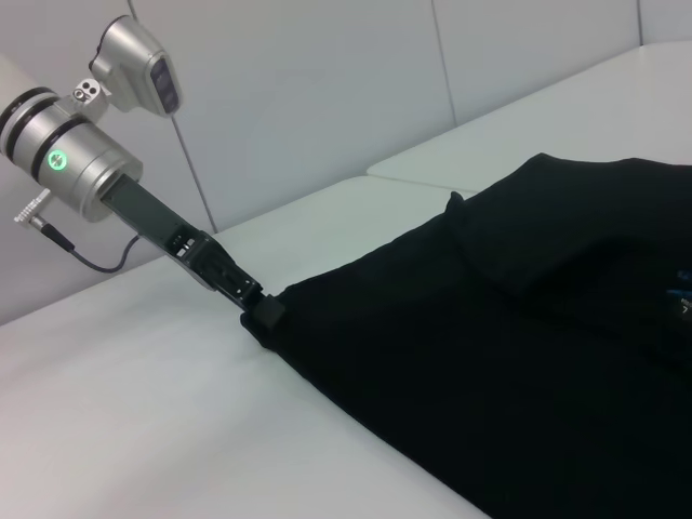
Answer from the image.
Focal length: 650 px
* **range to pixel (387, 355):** 423 mm
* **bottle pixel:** can't see any bottle
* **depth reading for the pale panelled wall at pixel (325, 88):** 844 mm
